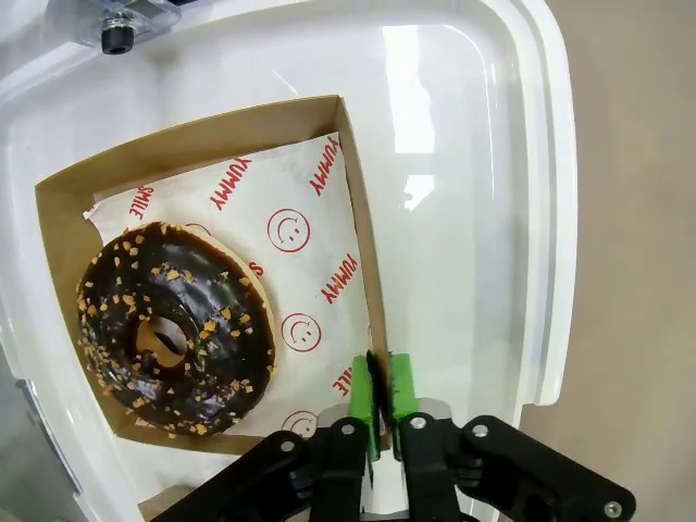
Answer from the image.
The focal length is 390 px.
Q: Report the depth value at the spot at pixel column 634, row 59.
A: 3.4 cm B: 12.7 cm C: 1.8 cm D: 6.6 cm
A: B
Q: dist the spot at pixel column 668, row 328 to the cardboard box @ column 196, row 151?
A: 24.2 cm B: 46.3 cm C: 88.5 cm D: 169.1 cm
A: A
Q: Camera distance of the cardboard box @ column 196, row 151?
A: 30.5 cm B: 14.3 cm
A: B
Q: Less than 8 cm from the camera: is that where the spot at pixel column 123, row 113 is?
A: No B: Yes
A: A
